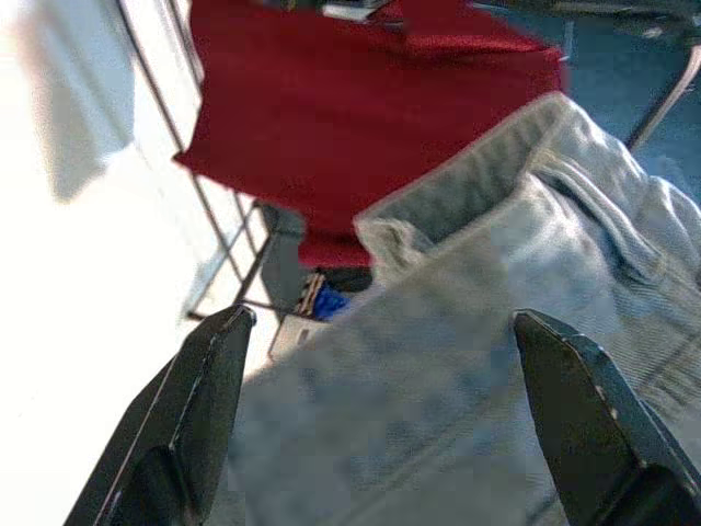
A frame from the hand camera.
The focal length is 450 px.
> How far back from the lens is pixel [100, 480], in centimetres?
It's roughly 6.1 centimetres from the lens.
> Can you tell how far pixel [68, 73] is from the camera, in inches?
Roughly 28.9 inches.
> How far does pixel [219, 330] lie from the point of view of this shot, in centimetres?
Roughly 9.1 centimetres from the viewpoint.
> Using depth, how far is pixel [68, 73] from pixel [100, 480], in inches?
~34.4 inches
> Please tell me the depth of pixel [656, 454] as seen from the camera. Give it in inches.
That's 2.5 inches.
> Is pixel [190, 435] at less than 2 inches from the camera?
No
